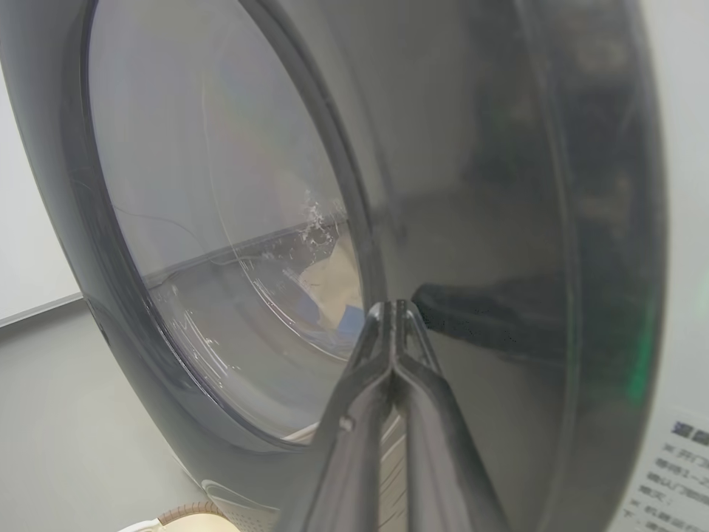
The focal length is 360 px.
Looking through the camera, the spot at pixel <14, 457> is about 654 mm away.
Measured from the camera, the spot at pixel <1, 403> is 770 mm away.
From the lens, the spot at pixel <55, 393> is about 793 mm away.
